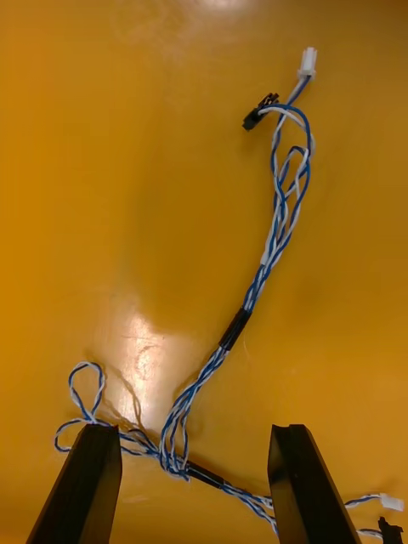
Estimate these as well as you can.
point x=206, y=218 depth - 13.1 cm
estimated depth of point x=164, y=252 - 13.5 cm
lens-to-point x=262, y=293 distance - 13.7 cm
